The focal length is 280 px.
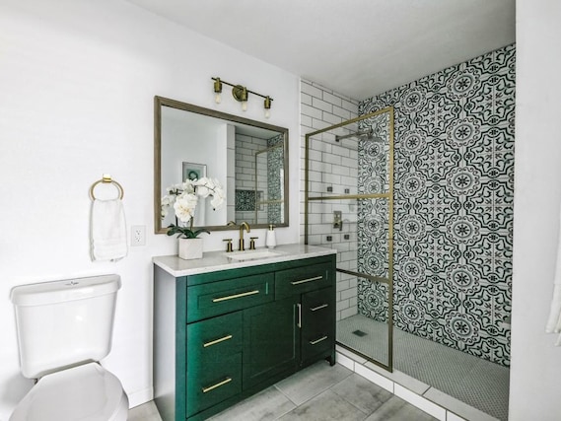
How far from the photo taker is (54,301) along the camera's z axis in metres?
1.32

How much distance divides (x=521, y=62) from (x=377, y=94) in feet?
6.15

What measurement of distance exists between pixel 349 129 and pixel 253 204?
107 centimetres

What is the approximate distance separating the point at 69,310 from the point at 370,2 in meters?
2.42

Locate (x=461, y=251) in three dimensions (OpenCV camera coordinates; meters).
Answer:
(1.56, 0.36, 2.41)

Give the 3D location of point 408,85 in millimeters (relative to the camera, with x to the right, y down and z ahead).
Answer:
(1271, -1245, 2779)

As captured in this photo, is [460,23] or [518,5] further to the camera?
[460,23]

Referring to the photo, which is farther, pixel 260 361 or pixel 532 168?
pixel 260 361

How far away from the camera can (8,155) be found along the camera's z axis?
1.39m

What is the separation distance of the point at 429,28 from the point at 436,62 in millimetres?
531

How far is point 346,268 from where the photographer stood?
2446 mm

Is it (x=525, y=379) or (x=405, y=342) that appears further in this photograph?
(x=405, y=342)

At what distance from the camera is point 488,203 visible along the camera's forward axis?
7.40 ft

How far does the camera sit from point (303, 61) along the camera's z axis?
94.6 inches

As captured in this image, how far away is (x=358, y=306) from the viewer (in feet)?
8.21

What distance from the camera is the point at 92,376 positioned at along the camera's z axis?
131 cm

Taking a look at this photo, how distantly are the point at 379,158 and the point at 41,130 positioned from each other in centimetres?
216

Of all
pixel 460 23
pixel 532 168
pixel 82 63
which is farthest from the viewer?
pixel 460 23

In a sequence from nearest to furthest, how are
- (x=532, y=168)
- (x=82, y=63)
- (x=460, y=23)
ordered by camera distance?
1. (x=532, y=168)
2. (x=82, y=63)
3. (x=460, y=23)

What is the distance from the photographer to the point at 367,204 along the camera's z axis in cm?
228

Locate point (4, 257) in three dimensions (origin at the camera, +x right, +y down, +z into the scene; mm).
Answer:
(-1395, 239, 1378)

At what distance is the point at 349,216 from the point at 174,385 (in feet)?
5.77

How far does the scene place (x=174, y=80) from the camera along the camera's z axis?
1913mm
